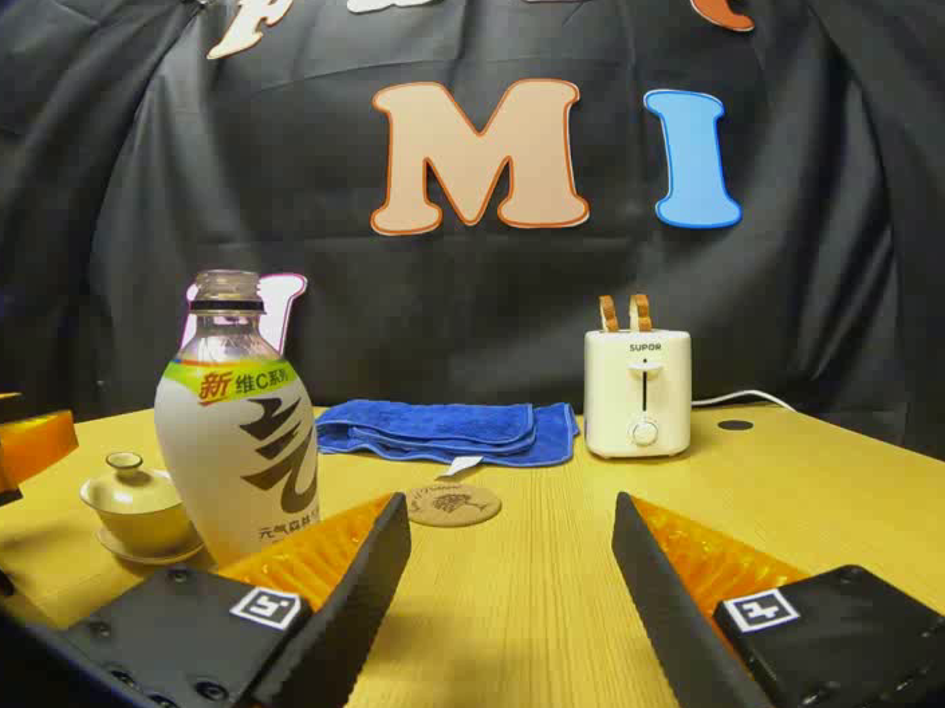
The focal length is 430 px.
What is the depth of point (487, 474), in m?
0.413
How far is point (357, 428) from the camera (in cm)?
46.3
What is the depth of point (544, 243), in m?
0.634
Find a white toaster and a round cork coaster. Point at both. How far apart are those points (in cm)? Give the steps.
White toaster: at (638, 392), depth ≈ 41.7 cm
Round cork coaster: at (453, 503), depth ≈ 33.3 cm
Difference in the image plane ≈ 20.0 cm
Depth difference = 41.7 − 33.3 = 8.4 cm
Distance = √(difference in the image plane² + depth difference²) = √(20.0² + 8.4²) = 21.7 cm
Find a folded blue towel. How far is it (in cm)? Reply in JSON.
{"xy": [445, 428], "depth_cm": 52.5}
